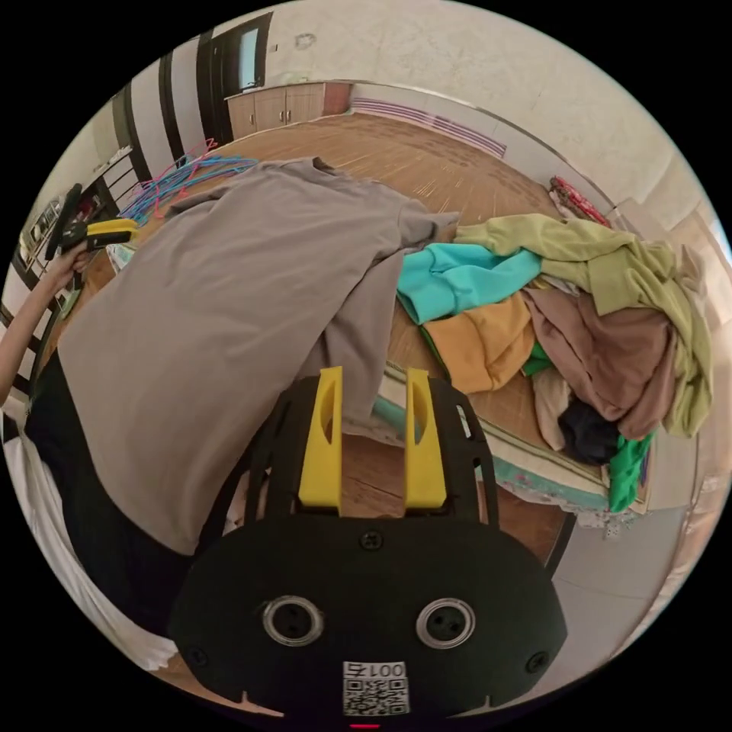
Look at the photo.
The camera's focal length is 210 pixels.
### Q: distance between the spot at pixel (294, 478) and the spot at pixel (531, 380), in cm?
approx. 36.2 cm

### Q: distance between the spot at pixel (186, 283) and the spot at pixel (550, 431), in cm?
approx. 57.5 cm

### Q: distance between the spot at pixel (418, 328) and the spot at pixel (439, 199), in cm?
approx. 43.5 cm

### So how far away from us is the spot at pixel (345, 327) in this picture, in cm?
approx. 24.6 cm

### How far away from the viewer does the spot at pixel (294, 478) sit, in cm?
approx. 6.4 cm

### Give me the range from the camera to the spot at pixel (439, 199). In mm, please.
approx. 426 mm

